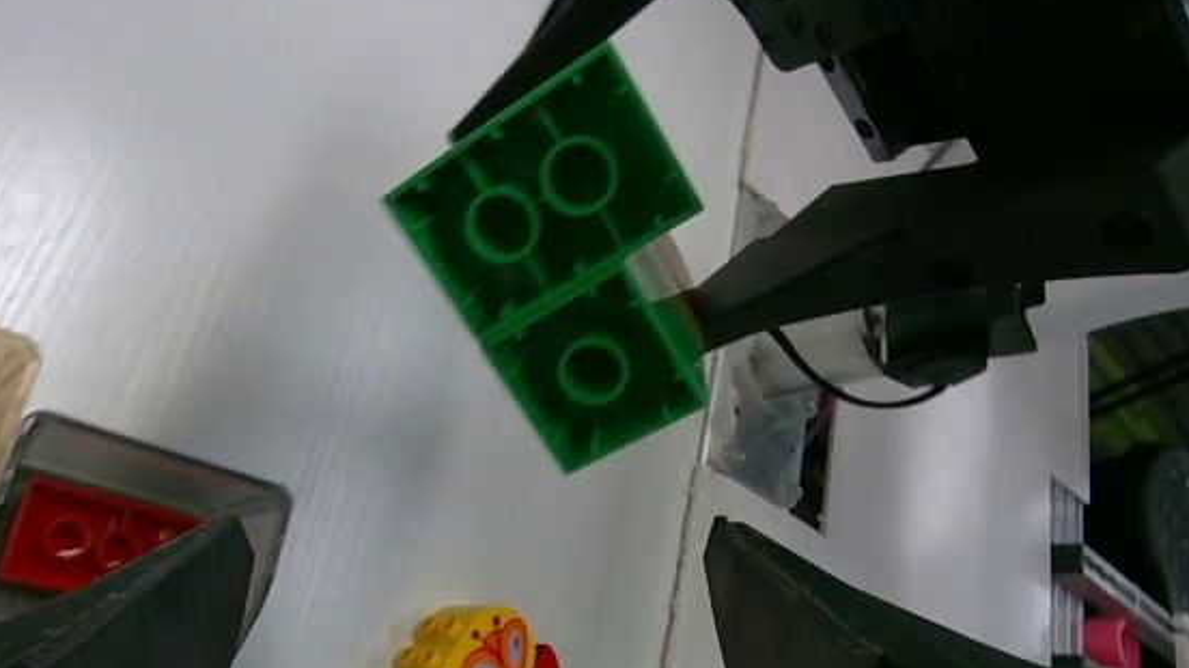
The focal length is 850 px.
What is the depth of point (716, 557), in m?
0.14
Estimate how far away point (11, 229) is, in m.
0.29
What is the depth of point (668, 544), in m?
0.47
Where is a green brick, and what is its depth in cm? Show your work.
Location: (539, 203)
Opposite edges: (436, 275), (656, 126)
Size in pixels = √((656 − 436)² + (275 − 126)²) = 266 px
Actual size ≈ 4.7 cm
Depth = focal length × actual size ÷ size in pixels = 850 × 4.7 ÷ 266 = 15.0 cm
